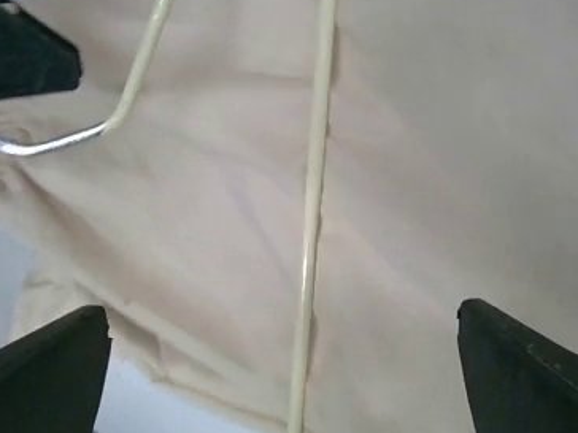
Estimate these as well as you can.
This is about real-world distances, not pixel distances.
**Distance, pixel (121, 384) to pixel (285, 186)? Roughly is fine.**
21 cm

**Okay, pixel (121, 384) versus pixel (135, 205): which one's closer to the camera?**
Pixel (135, 205)

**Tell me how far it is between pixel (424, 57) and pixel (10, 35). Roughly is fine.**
14 cm

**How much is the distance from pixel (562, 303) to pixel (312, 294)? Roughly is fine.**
10 cm

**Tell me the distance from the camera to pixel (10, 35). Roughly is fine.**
22 cm

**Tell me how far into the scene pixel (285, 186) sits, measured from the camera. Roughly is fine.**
26 cm

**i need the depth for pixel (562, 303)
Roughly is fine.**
20 cm

